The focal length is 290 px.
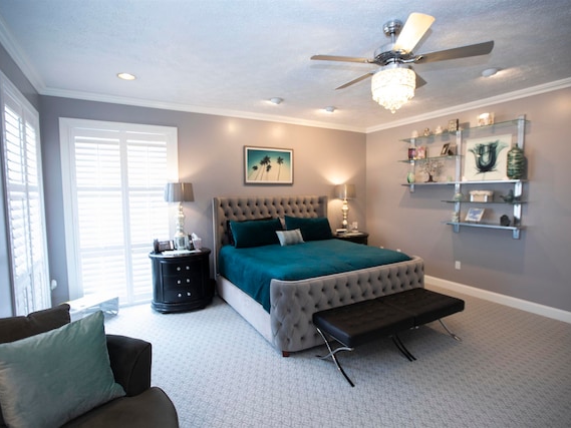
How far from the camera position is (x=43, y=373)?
126 cm

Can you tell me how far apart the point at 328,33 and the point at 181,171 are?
8.83 feet

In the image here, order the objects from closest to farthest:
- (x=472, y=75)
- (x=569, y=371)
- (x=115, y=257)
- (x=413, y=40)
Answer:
(x=413, y=40)
(x=569, y=371)
(x=472, y=75)
(x=115, y=257)

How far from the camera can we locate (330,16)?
2.02 m

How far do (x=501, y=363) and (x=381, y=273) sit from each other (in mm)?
1205

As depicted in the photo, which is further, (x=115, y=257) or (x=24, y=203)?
(x=115, y=257)

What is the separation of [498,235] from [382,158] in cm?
223

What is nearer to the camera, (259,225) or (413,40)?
(413,40)

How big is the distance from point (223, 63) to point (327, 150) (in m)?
2.87

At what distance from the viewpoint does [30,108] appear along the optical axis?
2.92 m

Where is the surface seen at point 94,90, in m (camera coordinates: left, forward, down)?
(2.25, 3.48, -1.46)

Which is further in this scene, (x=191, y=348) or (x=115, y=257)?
(x=115, y=257)

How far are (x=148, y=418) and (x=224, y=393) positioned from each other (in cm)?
103

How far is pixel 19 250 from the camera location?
7.99 feet

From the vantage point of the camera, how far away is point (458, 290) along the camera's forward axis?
4353 millimetres

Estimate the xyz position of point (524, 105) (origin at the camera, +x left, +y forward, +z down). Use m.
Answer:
(-2.92, 3.58, -1.32)

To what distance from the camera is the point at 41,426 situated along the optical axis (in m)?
1.22

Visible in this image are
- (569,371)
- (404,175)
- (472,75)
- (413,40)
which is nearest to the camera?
(413,40)

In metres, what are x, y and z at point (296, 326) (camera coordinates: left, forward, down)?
(-0.10, 2.64, 1.01)

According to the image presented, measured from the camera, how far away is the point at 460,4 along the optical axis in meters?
1.89

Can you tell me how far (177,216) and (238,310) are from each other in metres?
1.54

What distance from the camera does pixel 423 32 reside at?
1.71 m

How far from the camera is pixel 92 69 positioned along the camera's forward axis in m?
2.88
